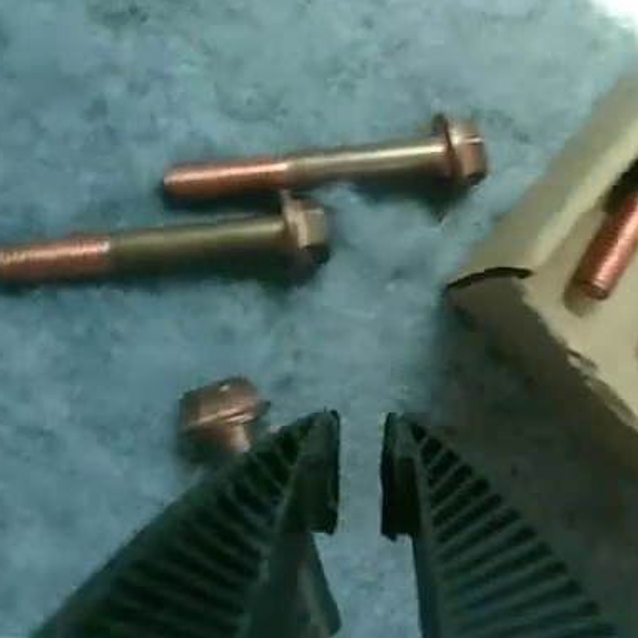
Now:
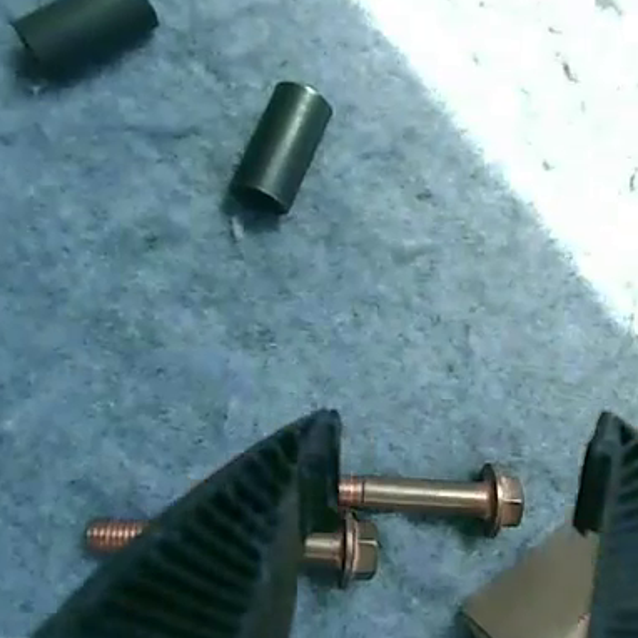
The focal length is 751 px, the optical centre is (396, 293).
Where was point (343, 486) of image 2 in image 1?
[274, 167]
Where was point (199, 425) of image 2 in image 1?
[83, 130]
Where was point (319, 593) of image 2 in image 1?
[279, 296]
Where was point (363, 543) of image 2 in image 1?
[308, 215]
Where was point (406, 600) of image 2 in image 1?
[378, 287]
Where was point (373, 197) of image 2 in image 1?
out of view
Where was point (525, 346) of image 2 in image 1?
out of view
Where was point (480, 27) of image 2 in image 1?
out of view
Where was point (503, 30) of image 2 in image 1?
out of view
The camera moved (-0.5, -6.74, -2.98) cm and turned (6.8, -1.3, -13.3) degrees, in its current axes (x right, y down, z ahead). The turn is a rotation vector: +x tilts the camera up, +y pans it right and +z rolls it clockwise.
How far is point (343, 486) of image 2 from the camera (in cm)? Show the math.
Match in image 1: (274, 167)
Lens distortion: small
Corrected for the turn = (274, 167) rotated by (-6.8, 1.3, 13.3) degrees = (314, 235)
Shift in y = 235 - 486 = -251 px
Pixels from centre = 235 - 293 = -58 px
Depth = (focal length · move down - pixels from centre · move ahead) / shift = (751 · (-6.74) - (-58) · (-2.98)) / (-251) = (-5061.74 - 172.84) / (-251) = -5234.58 / (-251) = 20.9 cm
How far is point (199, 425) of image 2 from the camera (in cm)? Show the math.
Match in image 1: (83, 130)
Lens distortion: small
Corrected for the turn = (83, 130) rotated by (-6.8, 1.3, 13.3) degrees = (144, 159)
Shift in y = 159 - 425 = -266 px
Pixels from centre = 159 - 293 = -134 px
Depth = (focal length · move down - pixels from centre · move ahead) / shift = (751 · (-6.74) - (-134) · (-2.98)) / (-266) = (-5061.74 - 399.32) / (-266) = -5461.06 / (-266) = 20.5 cm
